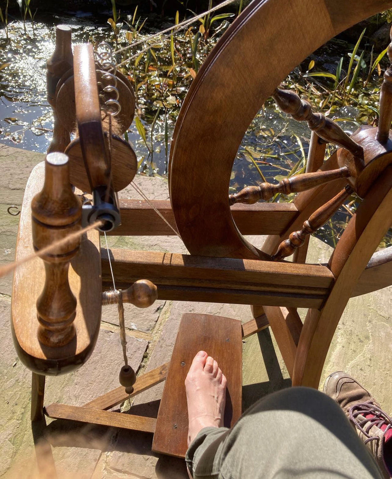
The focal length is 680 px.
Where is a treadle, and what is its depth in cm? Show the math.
Position in the image: (179, 366)
Endpoints: (165, 453), (224, 317)
Apparent size = √((224 - 165)² + (453 - 317)²) = 148 px
Real size ≈ 28.6 cm
Depth = focal length × real size / apparent size = 680 × 28.6 / 148 = 131.4 cm
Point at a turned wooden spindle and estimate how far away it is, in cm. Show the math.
Position in the image: (46, 233)
Endpoints: (54, 347), (56, 153)
Apparent size = √((56 - 54)² + (347 - 153)²) = 194 px
Real size ≈ 21.7 cm
Depth = focal length × real size / apparent size = 680 × 21.7 / 194 = 76.1 cm
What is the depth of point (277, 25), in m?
0.916
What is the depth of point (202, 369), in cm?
127.1
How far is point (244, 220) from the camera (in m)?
1.237
